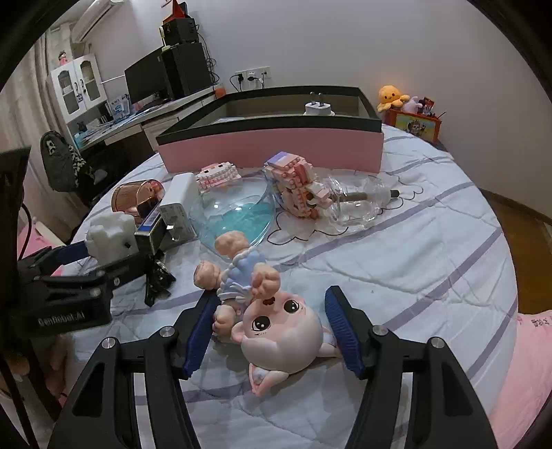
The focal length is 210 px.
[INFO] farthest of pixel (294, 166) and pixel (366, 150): pixel (366, 150)
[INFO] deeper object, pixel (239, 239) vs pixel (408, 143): pixel (408, 143)
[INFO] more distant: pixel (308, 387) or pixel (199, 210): pixel (199, 210)
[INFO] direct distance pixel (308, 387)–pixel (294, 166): 12.7 centimeters
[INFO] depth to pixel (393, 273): 11.4 centimeters
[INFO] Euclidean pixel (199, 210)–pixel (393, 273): 15.5 centimeters
